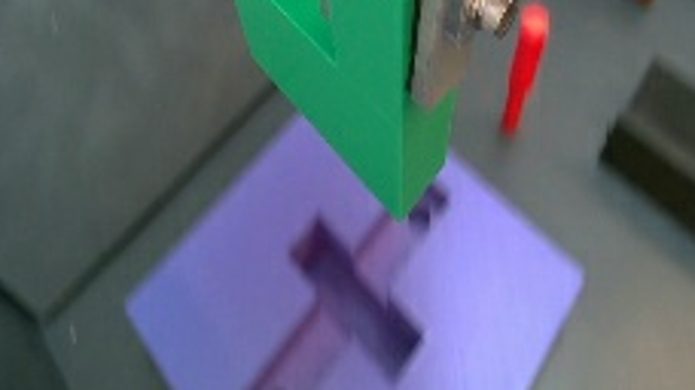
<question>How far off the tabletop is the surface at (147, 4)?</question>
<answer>~9.3 centimetres.</answer>
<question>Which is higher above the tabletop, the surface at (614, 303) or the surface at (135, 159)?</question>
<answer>The surface at (135, 159).</answer>
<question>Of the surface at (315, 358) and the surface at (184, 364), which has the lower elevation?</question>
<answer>The surface at (315, 358).</answer>
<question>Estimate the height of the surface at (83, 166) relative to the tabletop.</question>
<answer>~5.1 centimetres.</answer>
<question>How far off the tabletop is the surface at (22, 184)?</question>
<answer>~6.7 centimetres.</answer>
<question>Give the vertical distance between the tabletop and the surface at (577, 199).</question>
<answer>~0.0 centimetres.</answer>
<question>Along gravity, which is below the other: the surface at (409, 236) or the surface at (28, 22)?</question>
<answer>The surface at (409, 236).</answer>
